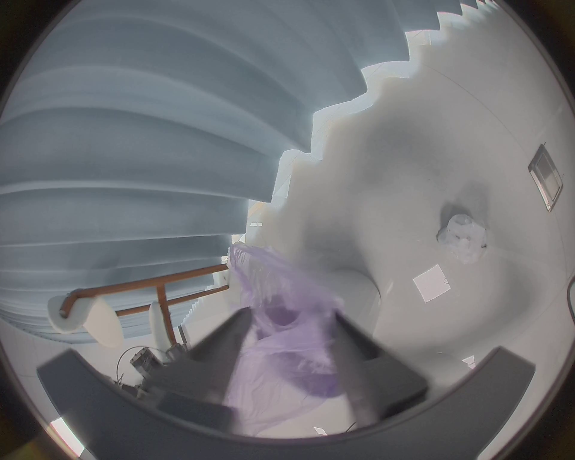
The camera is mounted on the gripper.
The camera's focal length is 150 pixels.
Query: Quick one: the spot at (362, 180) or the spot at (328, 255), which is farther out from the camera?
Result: The spot at (328, 255)
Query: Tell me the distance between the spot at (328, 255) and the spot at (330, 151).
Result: 29.7 centimeters
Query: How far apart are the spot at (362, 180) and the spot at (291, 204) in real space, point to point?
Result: 23.5 centimeters
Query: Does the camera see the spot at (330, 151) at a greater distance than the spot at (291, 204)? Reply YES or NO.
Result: NO
